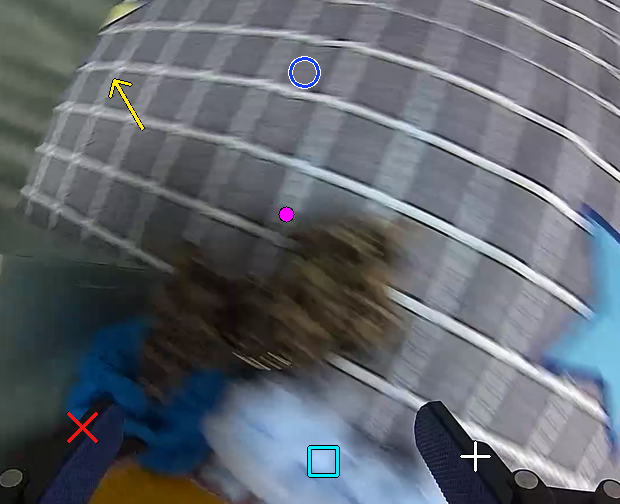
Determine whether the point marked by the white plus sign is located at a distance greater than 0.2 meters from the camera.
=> no
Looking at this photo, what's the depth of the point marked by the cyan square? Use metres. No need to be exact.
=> 0.13 meters
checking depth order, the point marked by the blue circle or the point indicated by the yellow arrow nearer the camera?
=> the point marked by the blue circle
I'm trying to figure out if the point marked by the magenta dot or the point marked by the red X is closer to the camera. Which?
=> the point marked by the red X
